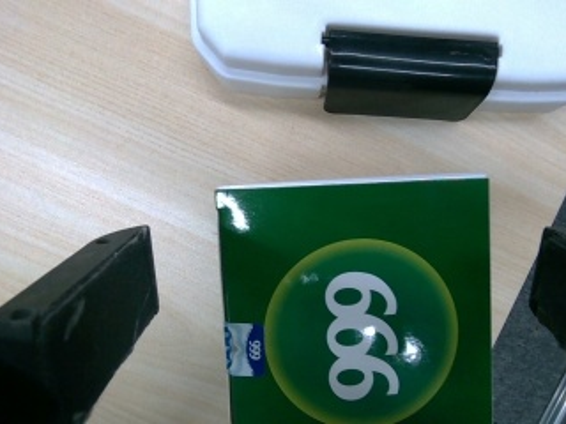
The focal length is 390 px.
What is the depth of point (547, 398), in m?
0.867
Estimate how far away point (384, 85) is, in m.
0.155
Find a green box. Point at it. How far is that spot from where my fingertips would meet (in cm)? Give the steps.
Where the fingertips would meet: pixel (337, 234), depth ~ 11.2 cm
Green box: pixel (356, 255), depth ~ 10.5 cm
Forward = object depth - fingertip depth = 10.5 - 11.2 = -0.7 cm
Right of the fingertips ~ 0.5 cm
Down from the fingertips ~ 0.5 cm
Distance = sqrt(forward**2 + right**2 + down**2) = sqrt((-0.7)**2 + 0.5**2 + 0.5**2) = 1.0 cm
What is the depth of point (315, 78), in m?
0.158
